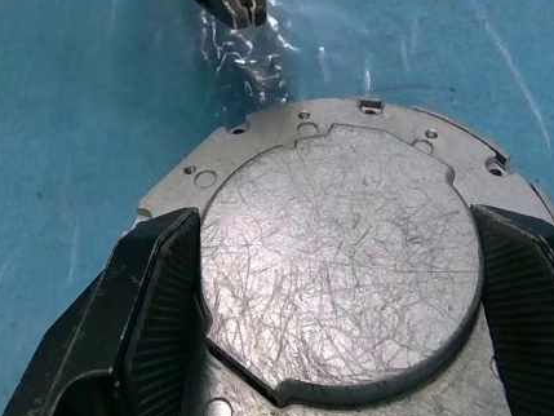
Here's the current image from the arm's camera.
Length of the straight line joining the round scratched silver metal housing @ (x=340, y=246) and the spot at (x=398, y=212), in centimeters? 1.4 cm
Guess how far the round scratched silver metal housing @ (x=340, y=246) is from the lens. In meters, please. 0.097 m
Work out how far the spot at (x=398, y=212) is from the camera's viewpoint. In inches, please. 4.0 in
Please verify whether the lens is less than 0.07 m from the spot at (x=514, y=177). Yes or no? no
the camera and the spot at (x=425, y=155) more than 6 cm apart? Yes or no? yes
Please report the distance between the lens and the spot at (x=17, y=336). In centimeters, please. 13.9 cm
